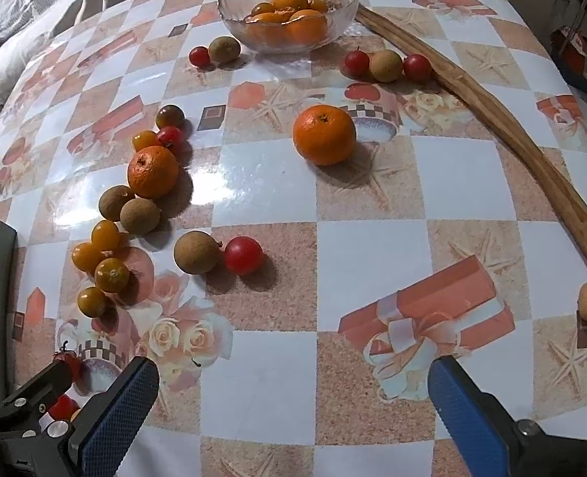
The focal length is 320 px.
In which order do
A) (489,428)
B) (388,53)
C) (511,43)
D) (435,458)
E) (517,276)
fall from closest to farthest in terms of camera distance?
(489,428)
(435,458)
(517,276)
(388,53)
(511,43)

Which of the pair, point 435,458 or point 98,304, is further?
point 98,304

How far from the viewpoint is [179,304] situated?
0.182 metres

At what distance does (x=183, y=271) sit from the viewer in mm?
176

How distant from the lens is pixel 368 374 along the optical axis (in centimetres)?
15.4

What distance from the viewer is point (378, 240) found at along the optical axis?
0.589 feet

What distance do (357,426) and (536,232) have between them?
0.539 feet

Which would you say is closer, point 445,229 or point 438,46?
point 445,229

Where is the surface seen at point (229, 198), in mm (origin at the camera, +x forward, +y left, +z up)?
(203, 41, 26)

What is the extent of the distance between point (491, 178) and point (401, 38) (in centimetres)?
14.6

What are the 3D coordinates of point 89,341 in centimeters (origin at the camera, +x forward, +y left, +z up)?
(18.3, 14.3, -6.8)

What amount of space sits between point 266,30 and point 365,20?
10.8cm

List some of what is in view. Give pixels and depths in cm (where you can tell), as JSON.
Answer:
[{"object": "glass bowl", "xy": [342, 11]}, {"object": "long curved wooden stick", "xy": [524, 157], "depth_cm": 17.8}]

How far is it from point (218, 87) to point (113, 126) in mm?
105

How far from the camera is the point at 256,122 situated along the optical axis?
223 mm

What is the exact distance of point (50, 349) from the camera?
0.606 ft

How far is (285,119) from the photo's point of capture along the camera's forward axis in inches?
8.66

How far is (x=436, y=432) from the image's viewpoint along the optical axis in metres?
0.137
